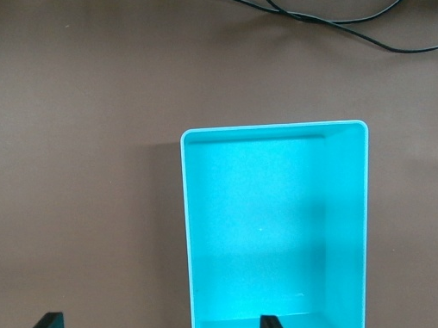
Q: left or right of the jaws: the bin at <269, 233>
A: right
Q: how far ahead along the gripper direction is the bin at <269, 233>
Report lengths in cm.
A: approximately 37.6 cm
